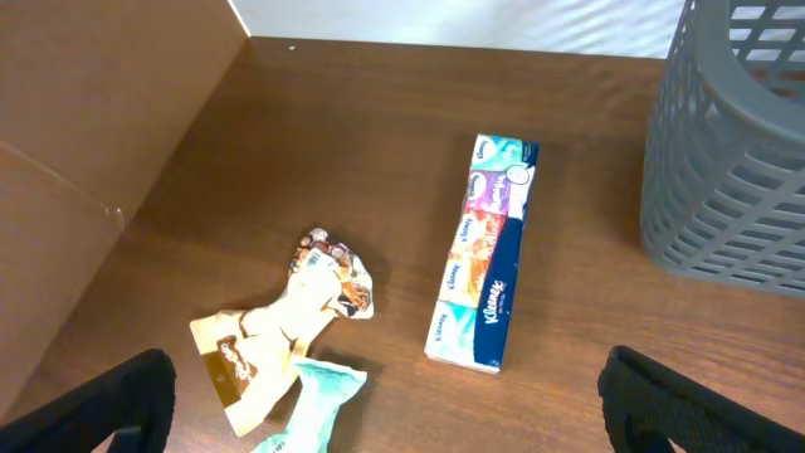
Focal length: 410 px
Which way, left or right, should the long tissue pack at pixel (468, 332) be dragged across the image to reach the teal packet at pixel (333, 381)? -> Left
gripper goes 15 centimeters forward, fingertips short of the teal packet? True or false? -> True
